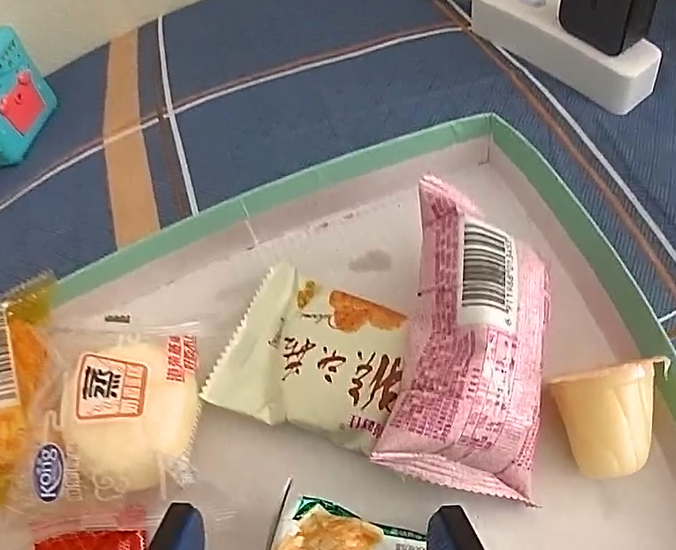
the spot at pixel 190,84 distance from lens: 333 millimeters.
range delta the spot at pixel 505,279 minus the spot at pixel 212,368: -51 millimeters.
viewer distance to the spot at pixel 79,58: 411 millimeters.
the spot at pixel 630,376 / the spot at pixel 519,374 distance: 38 millimeters.
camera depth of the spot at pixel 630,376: 154 millimeters.
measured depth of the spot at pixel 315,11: 361 millimeters.
